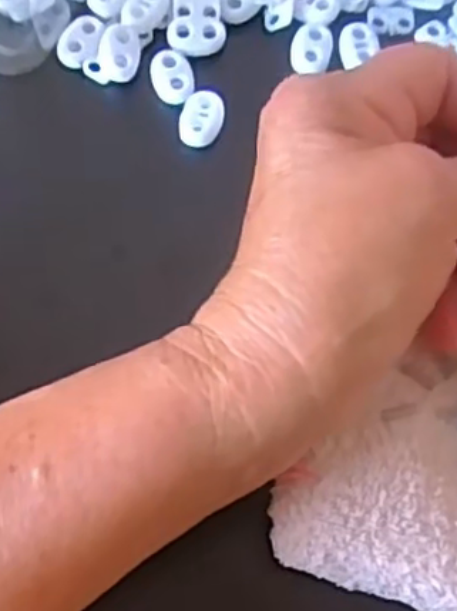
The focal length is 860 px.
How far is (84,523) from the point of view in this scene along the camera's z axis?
0.215m

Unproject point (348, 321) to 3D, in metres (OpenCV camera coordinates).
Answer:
(0.030, 0.004, 0.218)

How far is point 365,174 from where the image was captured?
0.224m

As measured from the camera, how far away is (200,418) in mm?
219

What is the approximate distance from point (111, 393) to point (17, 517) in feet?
0.131

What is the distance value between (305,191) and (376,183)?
0.018 meters

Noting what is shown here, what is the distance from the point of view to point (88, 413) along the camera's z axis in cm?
21.8

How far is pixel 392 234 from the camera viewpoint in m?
0.220

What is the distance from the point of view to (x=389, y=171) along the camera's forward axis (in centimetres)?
22.5

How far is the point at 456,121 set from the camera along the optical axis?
0.270 metres

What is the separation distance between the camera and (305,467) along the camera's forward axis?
0.265 m

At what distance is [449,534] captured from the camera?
0.852ft

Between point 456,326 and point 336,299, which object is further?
point 456,326

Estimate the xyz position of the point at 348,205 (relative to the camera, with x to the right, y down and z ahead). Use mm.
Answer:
(30, -24, 222)

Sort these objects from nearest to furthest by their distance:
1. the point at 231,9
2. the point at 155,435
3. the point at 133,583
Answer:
1. the point at 155,435
2. the point at 133,583
3. the point at 231,9

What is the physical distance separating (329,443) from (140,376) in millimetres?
76

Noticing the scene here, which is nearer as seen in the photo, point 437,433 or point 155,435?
point 155,435

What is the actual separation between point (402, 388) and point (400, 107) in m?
0.089

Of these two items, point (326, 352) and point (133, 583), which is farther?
point (133, 583)

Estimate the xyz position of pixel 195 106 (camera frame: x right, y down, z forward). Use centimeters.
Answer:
(-1.3, -7.4, 33.4)

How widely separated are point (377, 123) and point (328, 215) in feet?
0.115

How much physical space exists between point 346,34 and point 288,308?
0.558ft

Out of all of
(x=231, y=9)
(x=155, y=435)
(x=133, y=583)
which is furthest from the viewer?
(x=231, y=9)
